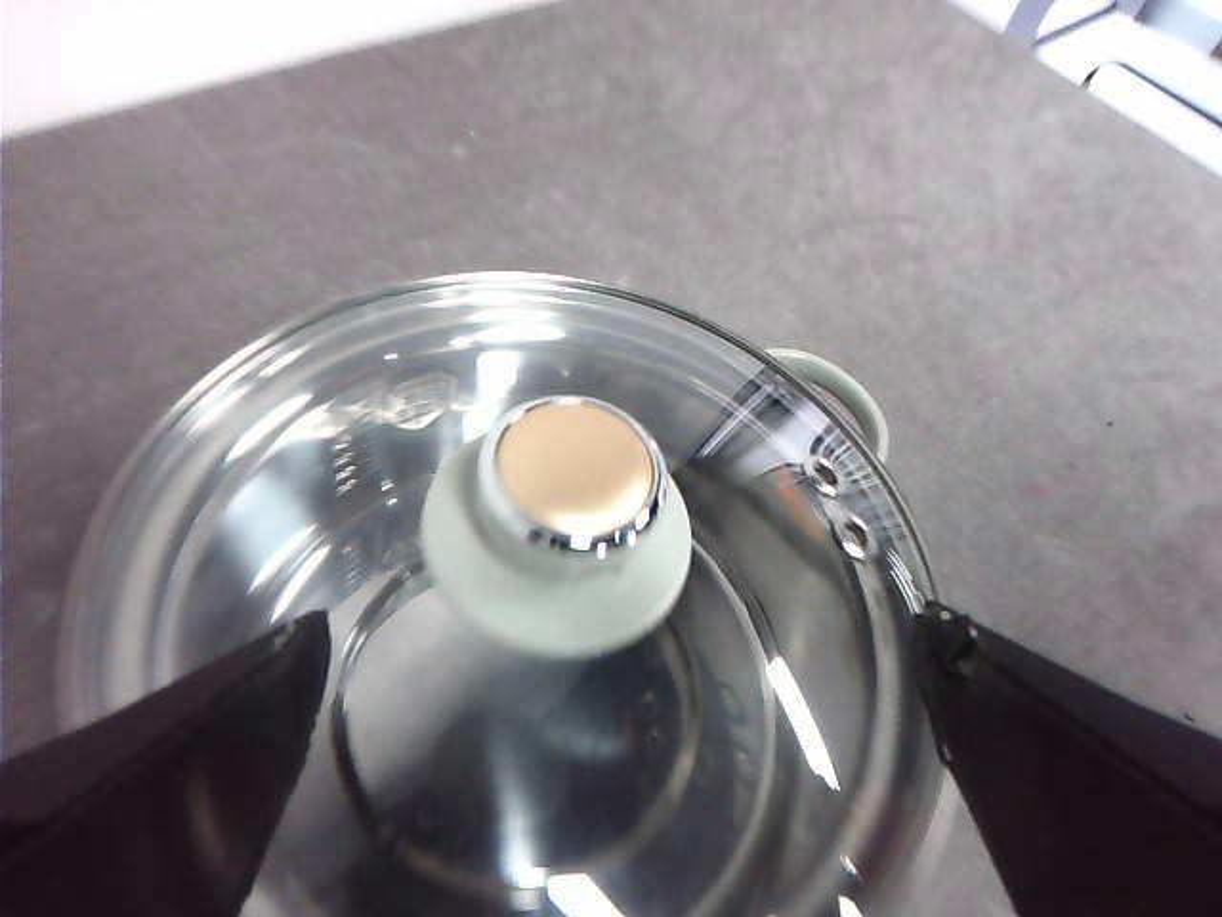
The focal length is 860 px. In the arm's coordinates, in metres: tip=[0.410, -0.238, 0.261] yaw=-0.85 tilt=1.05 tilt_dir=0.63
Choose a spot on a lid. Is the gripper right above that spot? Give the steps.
Lid: pixel (655, 721)
Spot straight below the gripper: (538, 901)
Error right in the picture ≈ 0.037 m
Error up in the picture ≈ 0.057 m
Picture right, in the arm's axes = (cos(yaw), sin(yaw)) = (cos(-0.85), sin(-0.85)) = (0.660, -0.751)
Picture up, in the arm's axes = (-sin(yaw), cos(yaw)) = (0.751, 0.660)
Move = error right * picture right + error up * picture up = 0.037 * (0.660, -0.751) + 0.057 * (0.751, 0.660) = (0.067, 0.010) m
New position = tip + move = (0.410, -0.238) + (0.067, 0.010) = (0.477, -0.228) m
Distance to move = sqrt(0.067^2 + 0.010^2) = 0.068 m
Lined up (within 0.02 m)? 0.068 >= 0.02, so no
